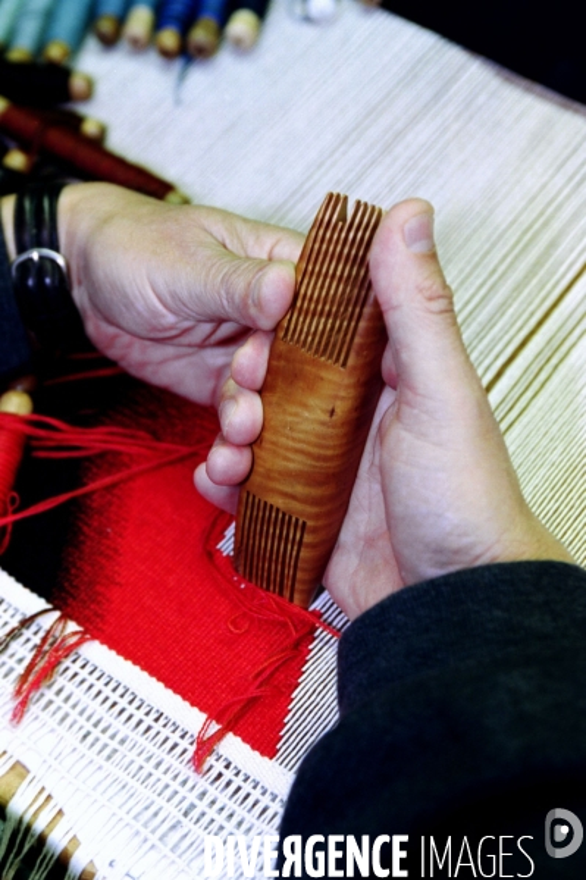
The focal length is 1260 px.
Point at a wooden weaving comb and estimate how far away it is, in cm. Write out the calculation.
Position in the image: (315, 409)
Endpoints: (279, 594), (356, 203)
Apparent size = √((356 - 279)² + (594 - 203)²) = 399 px
Actual size ≈ 13.1 cm
Distance from the camera = focal length · actual size / apparent size = 1260 · 13.1 / 399 = 41.4 cm
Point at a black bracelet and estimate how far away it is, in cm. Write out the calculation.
Position in the image: (43, 269)
Endpoints: (31, 184), (53, 348)
Apparent size = √((53 - 31)² + (348 - 184)²) = 165 px
Actual size ≈ 6.6 cm
Distance from the camera = focal length · actual size / apparent size = 1260 · 6.6 / 165 = 50.4 cm
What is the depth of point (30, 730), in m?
0.419
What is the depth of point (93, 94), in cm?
57.3
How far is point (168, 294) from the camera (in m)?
0.464
